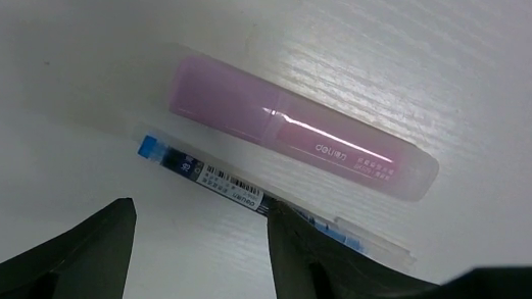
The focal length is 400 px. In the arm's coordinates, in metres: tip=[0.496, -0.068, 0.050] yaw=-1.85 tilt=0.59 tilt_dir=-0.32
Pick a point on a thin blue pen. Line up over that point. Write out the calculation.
Thin blue pen: pixel (209, 173)
Where the gripper would land: (197, 181)
Error right in the picture ≈ 0.004 m
Error up in the picture ≈ 0.003 m
Picture right, in the arm's axes = (cos(yaw), sin(yaw)) = (cos(-1.85), sin(-1.85)) = (-0.276, -0.961)
Picture up, in the arm's axes = (-sin(yaw), cos(yaw)) = (0.961, -0.276)
Move = error right × picture right + error up × picture up = 0.004 × (-0.276, -0.961) + 0.003 × (0.961, -0.276) = (0.002, -0.005) m
New position = tip + move = (0.496, -0.068) + (0.002, -0.005) = (0.498, -0.073) m
Distance to move = √(0.002² + (-0.005)²) = 0.005 m
Lined up to begin with (within 0.02 m)? 0.005 < 0.02, so yes
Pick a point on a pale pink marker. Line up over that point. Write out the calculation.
Pale pink marker: pixel (298, 129)
Where the gripper would land: (197, 181)
Error right in the picture ≈ 0.039 m
Error up in the picture ≈ 0.026 m
Picture right, in the arm's axes = (cos(yaw), sin(yaw)) = (cos(-1.85), sin(-1.85)) = (-0.276, -0.961)
Picture up, in the arm's axes = (-sin(yaw), cos(yaw)) = (0.961, -0.276)
Move = error right × picture right + error up × picture up = 0.039 × (-0.276, -0.961) + 0.026 × (0.961, -0.276) = (0.014, -0.045) m
New position = tip + move = (0.496, -0.068) + (0.014, -0.045) = (0.510, -0.113) m
Distance to move = √(0.014² + (-0.045)²) = 0.047 m
Lined up to begin with (within 0.02 m)? 0.047 ≥ 0.02, so no
